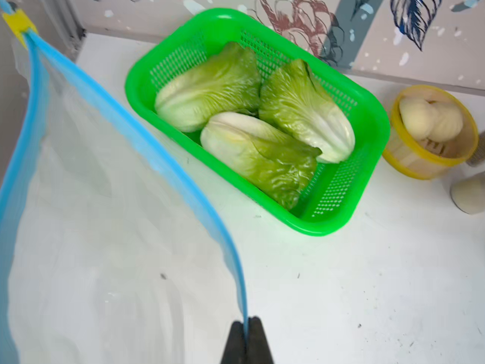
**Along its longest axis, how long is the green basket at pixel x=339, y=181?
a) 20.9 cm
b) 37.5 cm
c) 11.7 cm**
b

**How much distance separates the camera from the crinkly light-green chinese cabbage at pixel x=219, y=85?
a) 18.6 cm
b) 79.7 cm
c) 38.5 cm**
c

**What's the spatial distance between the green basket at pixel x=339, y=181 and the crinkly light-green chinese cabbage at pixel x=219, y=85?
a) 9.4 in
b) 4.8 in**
a

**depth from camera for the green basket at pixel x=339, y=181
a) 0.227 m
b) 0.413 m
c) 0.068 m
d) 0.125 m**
b

